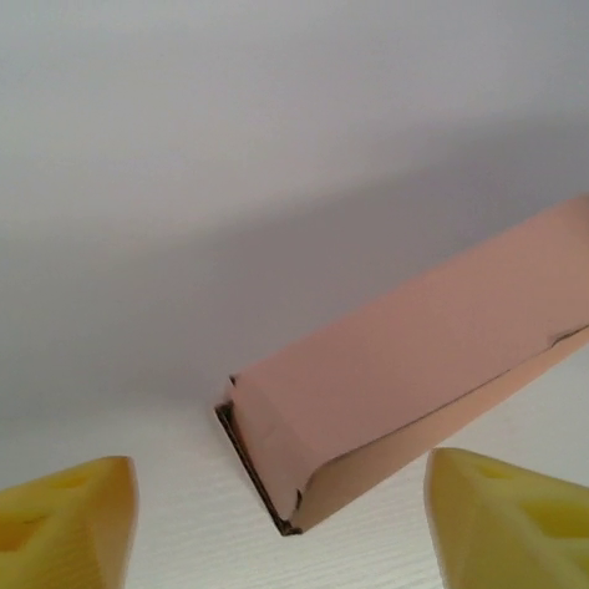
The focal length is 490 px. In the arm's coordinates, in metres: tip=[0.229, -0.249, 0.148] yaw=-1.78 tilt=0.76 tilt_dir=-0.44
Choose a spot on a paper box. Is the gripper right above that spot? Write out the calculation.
Paper box: at (324, 417)
Spot straight below the gripper: (242, 467)
Error right in the picture ~ 0.017 m
Error up in the picture ~ 0.013 m
Picture right, in the arm's axes = (cos(yaw), sin(yaw)) = (cos(-1.78), sin(-1.78)) = (-0.208, -0.978)
Picture up, in the arm's axes = (-sin(yaw), cos(yaw)) = (0.978, -0.208)
Move = error right * picture right + error up * picture up = 0.017 * (-0.208, -0.978) + 0.013 * (0.978, -0.208) = (0.009, -0.019) m
New position = tip + move = (0.229, -0.249) + (0.009, -0.019) = (0.238, -0.268) m
Length of the move = sqrt(0.009**2 + (-0.019)**2) = 0.021 m
Lined up (within 0.02 m)? 0.021 >= 0.02, so no
